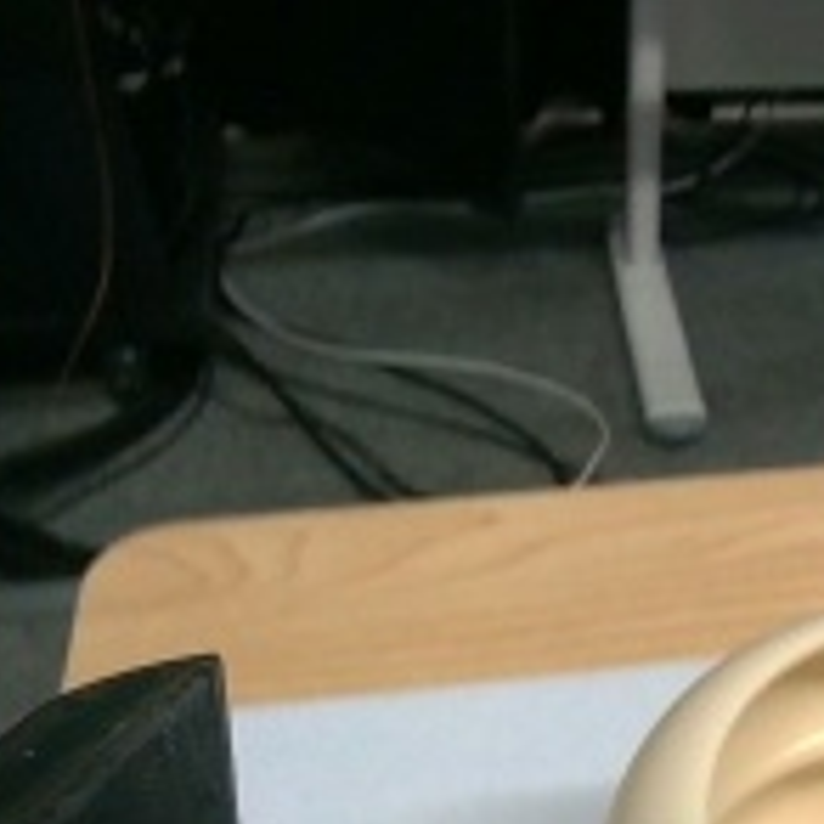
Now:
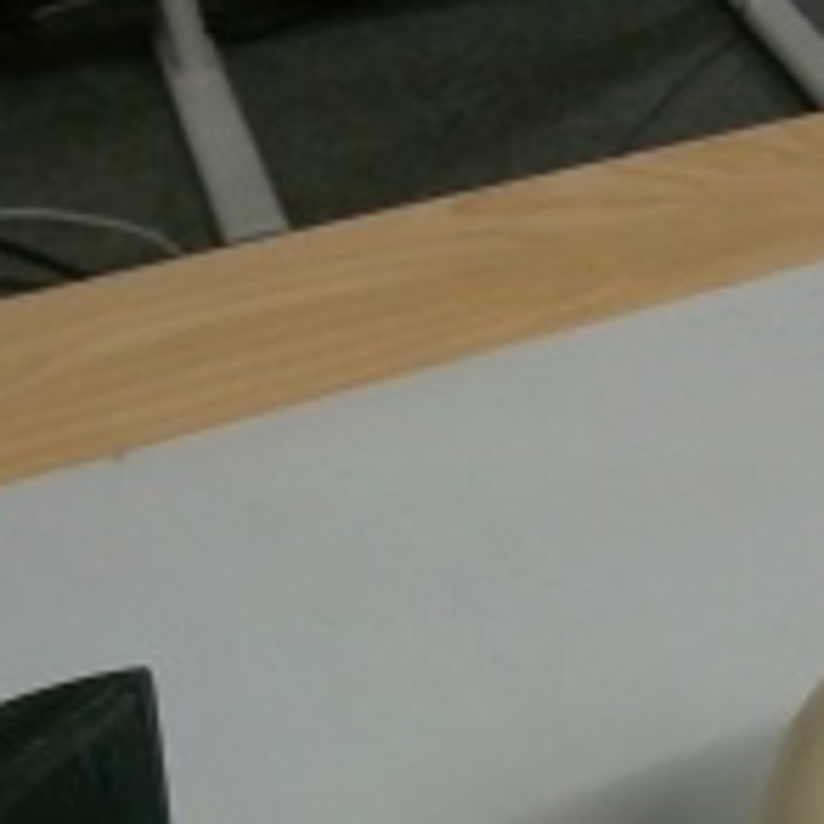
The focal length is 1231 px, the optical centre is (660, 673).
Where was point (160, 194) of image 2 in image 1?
[591, 365]
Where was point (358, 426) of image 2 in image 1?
out of view
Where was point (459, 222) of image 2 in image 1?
out of view
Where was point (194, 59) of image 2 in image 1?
[643, 254]
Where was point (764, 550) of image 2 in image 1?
out of view
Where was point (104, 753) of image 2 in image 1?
on the gripper
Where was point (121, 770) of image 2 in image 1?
on the gripper
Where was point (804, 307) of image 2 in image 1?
out of view
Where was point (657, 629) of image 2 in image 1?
out of view
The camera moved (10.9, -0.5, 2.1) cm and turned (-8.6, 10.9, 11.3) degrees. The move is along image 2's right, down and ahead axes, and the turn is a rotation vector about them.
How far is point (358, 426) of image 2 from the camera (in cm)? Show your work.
In image 1: out of view, so can't triangulate
Depth ≈ 29.8 cm
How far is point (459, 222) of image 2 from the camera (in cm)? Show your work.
In image 1: out of view, so can't triangulate
Depth ≈ 38.1 cm
